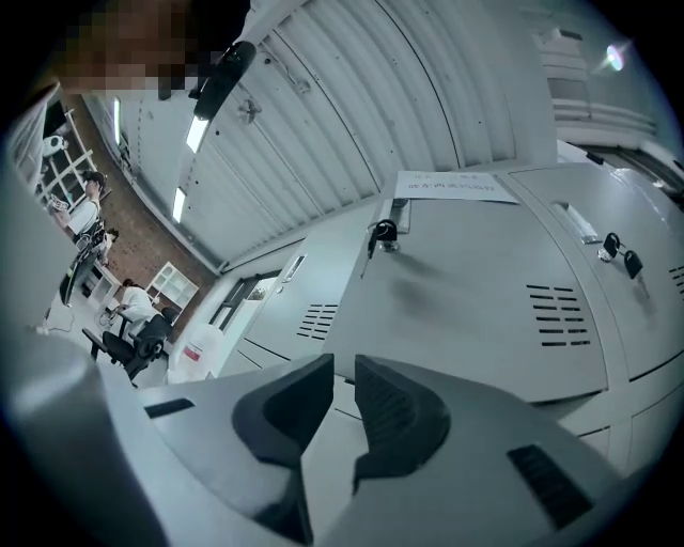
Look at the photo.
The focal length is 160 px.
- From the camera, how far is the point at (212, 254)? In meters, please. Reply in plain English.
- I'd estimate 3.54 m.
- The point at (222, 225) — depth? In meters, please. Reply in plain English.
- Depth: 2.59 m.
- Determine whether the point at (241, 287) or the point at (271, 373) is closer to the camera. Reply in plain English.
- It's the point at (271, 373).
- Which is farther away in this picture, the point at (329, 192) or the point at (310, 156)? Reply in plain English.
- It would be the point at (329, 192).
